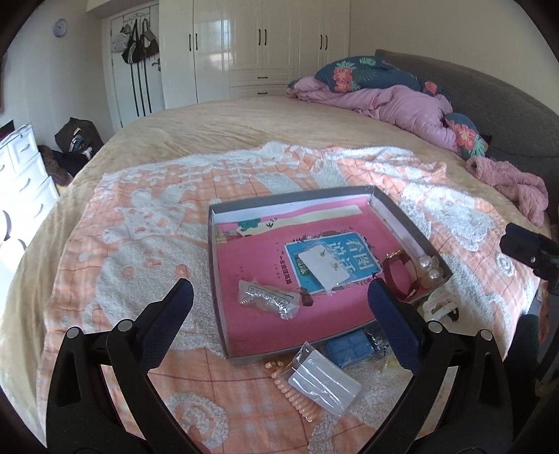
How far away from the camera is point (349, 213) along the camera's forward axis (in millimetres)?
371

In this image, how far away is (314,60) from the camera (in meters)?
2.147

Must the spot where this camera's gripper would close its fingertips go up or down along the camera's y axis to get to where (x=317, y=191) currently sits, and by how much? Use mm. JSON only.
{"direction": "up", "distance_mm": 88}

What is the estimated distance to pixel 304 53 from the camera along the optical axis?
6.749ft

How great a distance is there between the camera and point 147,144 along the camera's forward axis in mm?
677

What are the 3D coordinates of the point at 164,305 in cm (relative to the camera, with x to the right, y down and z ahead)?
(-4.9, 3.5, 7.8)

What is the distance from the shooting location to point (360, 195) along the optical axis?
386 millimetres

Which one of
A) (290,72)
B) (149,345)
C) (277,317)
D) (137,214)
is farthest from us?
(290,72)

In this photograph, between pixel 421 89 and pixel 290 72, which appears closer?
pixel 421 89

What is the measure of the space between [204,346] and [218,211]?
0.658ft

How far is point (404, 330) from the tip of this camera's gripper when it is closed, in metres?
0.081

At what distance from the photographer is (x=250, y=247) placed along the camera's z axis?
0.988 feet

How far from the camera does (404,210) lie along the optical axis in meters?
0.379

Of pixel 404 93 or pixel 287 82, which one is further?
pixel 287 82

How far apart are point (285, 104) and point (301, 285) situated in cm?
129.6

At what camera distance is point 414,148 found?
2.395 feet

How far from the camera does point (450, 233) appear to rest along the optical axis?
326mm

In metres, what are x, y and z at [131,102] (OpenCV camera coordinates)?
(-2.134, -1.744, 2.197)

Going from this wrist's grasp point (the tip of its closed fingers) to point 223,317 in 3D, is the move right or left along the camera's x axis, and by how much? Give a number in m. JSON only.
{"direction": "left", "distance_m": 0.058}

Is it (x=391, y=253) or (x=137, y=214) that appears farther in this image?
(x=137, y=214)

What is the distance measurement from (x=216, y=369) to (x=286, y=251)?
0.178 metres

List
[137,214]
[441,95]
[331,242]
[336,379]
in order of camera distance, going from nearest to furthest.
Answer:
[336,379] < [331,242] < [137,214] < [441,95]

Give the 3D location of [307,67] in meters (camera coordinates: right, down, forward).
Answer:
(0.355, -1.964, 2.200)

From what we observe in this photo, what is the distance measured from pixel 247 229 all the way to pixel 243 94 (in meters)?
2.500

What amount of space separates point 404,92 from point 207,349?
4.433 ft

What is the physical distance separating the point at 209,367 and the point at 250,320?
72 millimetres

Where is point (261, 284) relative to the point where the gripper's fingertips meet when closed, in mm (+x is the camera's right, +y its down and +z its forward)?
(-22, 40, 126)
